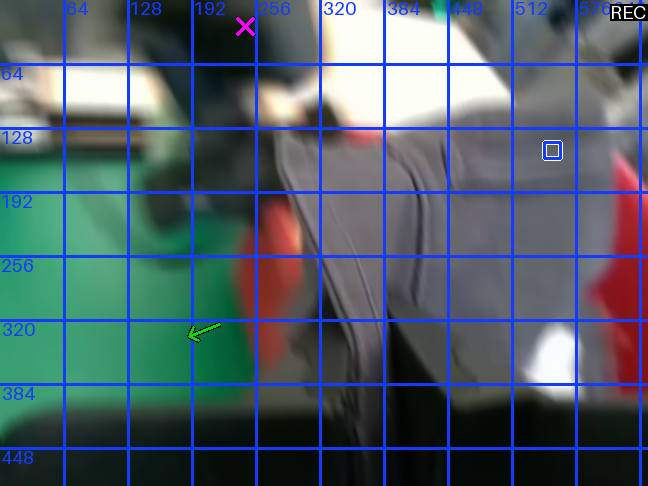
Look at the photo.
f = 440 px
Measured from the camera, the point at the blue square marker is 14.3 centimetres away.
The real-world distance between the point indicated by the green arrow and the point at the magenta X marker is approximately 35.5 centimetres.
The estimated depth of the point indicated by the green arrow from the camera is 50.9 centimetres.
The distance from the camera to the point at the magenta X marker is 27.9 centimetres.
